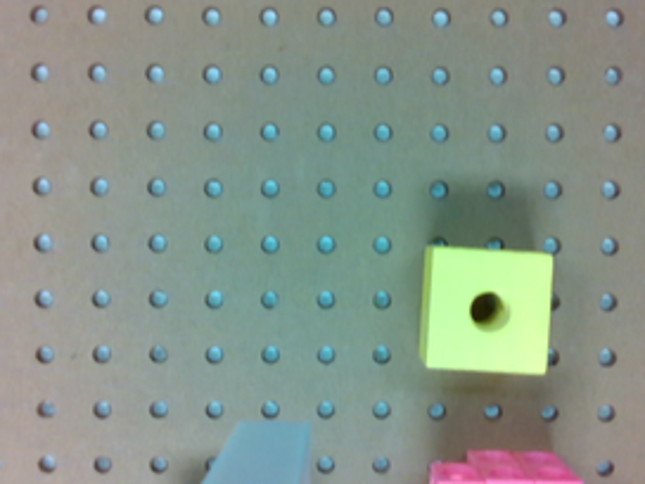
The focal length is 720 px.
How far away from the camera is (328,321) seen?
32.9 centimetres

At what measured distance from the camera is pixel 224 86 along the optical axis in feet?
1.078

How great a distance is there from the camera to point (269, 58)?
1.074 feet

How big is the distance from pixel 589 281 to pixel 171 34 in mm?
217

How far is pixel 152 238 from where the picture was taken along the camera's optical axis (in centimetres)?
33.2

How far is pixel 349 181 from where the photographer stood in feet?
1.073

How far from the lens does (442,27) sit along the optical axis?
0.325 metres

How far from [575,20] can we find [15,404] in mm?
304

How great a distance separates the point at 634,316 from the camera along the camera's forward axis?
325mm

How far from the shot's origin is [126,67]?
13.01 inches

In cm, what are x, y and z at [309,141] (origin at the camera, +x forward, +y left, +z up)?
(32.7, 0.6, 4.5)

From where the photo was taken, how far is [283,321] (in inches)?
12.99

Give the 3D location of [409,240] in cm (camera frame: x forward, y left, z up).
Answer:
(32.7, -3.9, 0.1)

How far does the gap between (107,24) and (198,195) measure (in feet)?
0.279

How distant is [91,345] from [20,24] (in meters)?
0.146

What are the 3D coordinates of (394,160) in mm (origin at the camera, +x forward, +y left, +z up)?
(326, -33, 37)

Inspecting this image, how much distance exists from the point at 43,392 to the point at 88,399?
0.068 feet

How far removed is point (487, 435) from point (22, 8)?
0.927 ft
